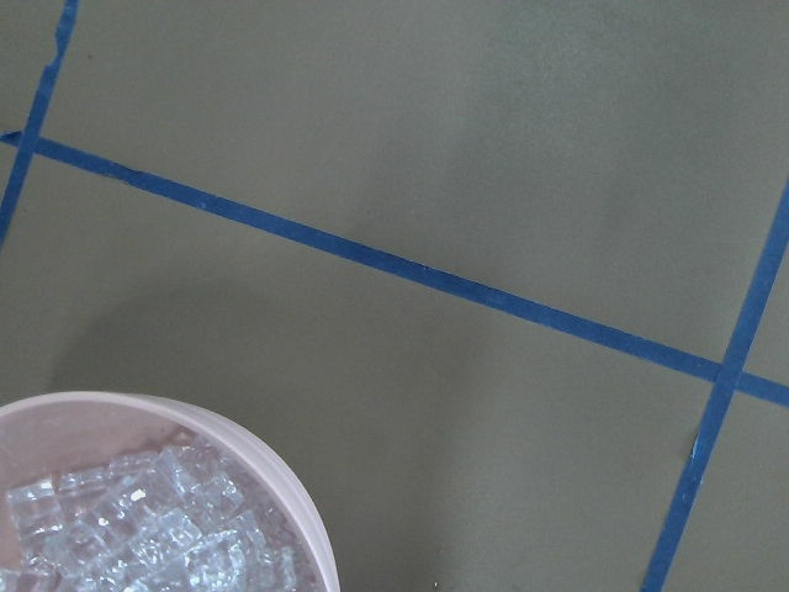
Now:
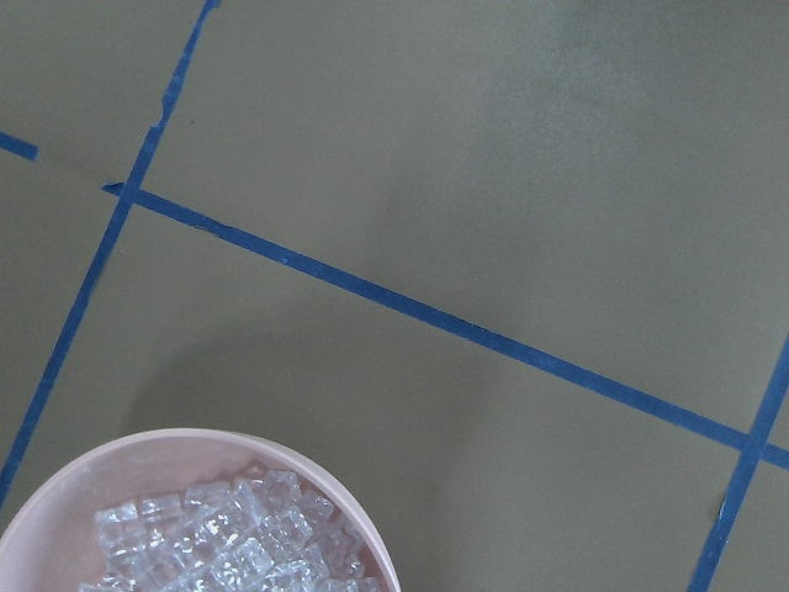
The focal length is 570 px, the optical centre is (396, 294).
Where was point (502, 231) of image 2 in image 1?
[440, 155]
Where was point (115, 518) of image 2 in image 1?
[31, 496]
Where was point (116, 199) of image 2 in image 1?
[15, 150]
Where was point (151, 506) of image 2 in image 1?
[71, 481]
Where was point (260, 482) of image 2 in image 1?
[189, 449]
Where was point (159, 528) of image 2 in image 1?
[82, 504]
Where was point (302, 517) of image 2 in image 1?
[231, 484]
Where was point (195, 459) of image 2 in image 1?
[111, 427]
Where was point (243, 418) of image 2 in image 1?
[170, 381]
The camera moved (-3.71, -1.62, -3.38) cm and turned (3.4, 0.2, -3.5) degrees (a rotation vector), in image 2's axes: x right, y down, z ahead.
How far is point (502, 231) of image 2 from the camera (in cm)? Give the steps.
Same point in image 1: (440, 155)
Lens distortion: small
Without the rotation = (440, 155) rotated by (-3.4, -0.2, 3.5) degrees = (445, 193)
Shift in x = 445 − 502 = -57 px
Pixels from centre = 445 − 396 = 49 px
Depth = (focal length × move right − pixels from centre × move ahead) ÷ shift = (570 × (-3.71) − 49 × (-3.38)) ÷ (-57) = (-2114.7 − (-165.62)) ÷ (-57) = -1949.08 ÷ (-57) = 34.2 cm
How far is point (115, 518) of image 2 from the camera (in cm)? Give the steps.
Same point in image 1: (31, 496)
Lens distortion: small
Without the rotation = (31, 496) rotated by (-3.4, -0.2, 3.5) degrees = (7, 512)
Shift in x = 7 − 115 = -108 px
Pixels from centre = 7 − 396 = -389 px
Depth = (focal length × move right − pixels from centre × move ahead) ÷ shift = (570 × (-3.71) − (-389) × (-3.38)) ÷ (-108) = (-2114.7 − 1314.82) ÷ (-108) = -3429.52 ÷ (-108) = 31.8 cm
